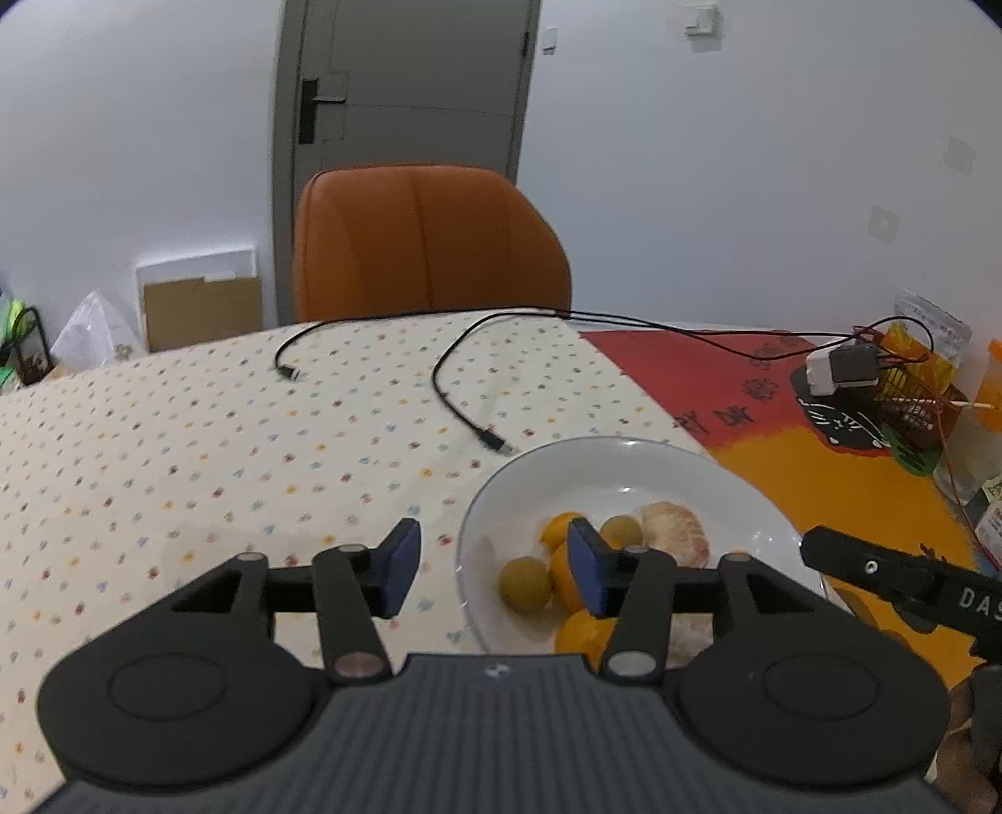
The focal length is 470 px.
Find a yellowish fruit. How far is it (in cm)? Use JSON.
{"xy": [523, 583], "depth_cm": 21.1}
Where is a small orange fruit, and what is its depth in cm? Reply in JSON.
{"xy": [586, 634], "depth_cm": 18.2}
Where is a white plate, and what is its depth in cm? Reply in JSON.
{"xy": [600, 479], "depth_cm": 28.9}
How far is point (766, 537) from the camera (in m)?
0.250
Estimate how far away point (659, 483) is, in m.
0.290
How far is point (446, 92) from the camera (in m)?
1.323
